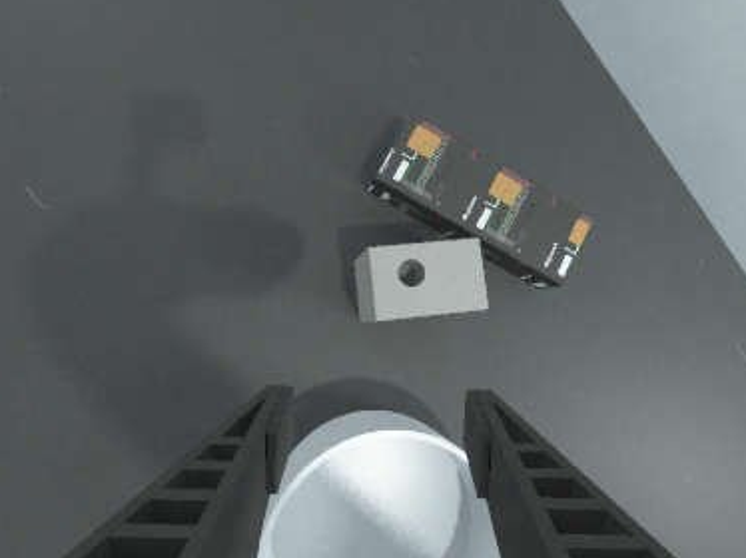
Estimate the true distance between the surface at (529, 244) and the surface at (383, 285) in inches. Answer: 4.4
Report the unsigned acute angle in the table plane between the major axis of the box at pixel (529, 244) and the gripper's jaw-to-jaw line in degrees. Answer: 27
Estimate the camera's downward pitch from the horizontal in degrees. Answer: 80
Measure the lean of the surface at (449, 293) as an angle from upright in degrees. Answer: 90
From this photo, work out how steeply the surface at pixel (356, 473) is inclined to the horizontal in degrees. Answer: 0
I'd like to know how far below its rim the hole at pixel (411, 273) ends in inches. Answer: 0.9
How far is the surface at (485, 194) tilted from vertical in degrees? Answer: 90
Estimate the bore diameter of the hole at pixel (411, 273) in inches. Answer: 0.6
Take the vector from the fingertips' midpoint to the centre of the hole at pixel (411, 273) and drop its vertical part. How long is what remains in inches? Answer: 2.5
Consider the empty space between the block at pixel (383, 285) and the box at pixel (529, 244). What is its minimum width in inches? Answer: 0.4
